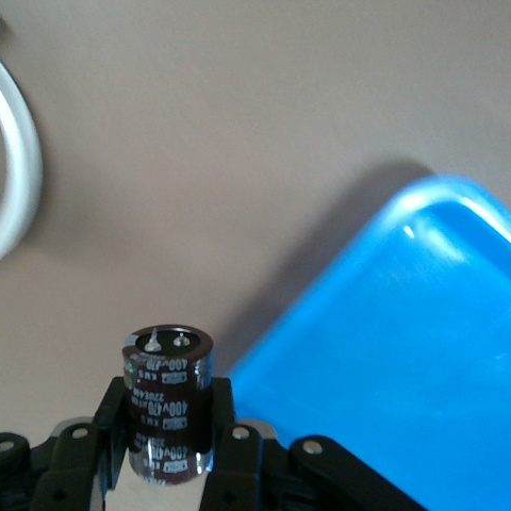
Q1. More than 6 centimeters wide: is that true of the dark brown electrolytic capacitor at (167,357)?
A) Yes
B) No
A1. B) No

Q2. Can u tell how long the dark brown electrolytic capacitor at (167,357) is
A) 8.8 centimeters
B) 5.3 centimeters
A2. B) 5.3 centimeters

